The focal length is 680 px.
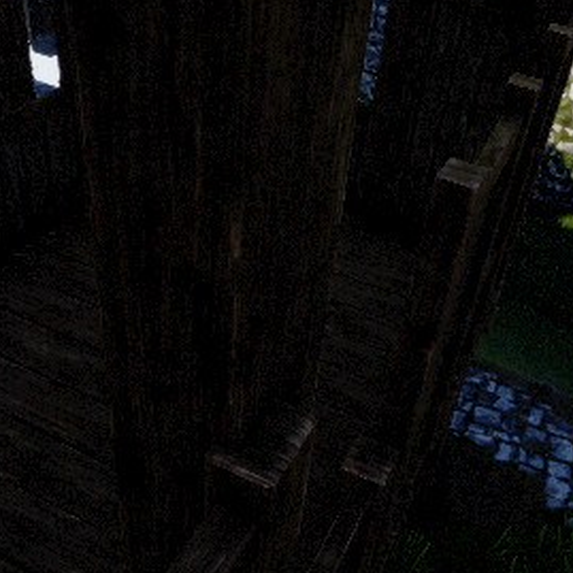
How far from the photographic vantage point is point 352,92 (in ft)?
3.28

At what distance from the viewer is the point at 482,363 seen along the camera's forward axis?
9.59 metres

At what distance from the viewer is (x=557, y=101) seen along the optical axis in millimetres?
4300

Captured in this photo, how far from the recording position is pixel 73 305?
4722mm

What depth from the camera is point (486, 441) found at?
26.6 ft

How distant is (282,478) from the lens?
110cm

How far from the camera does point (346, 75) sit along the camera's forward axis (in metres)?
0.95

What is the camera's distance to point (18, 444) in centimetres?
384

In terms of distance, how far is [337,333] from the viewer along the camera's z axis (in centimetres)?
469
